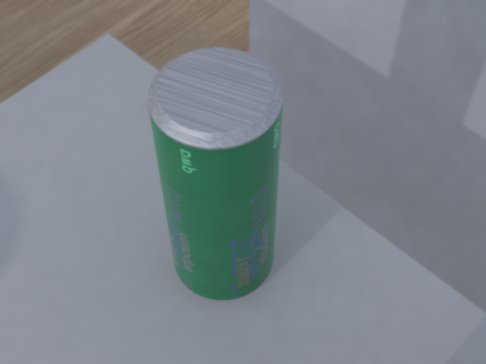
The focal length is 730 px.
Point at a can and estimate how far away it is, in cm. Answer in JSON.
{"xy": [219, 167], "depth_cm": 28.2}
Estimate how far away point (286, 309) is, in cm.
37.6
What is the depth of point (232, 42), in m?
1.721
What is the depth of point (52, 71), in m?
0.475
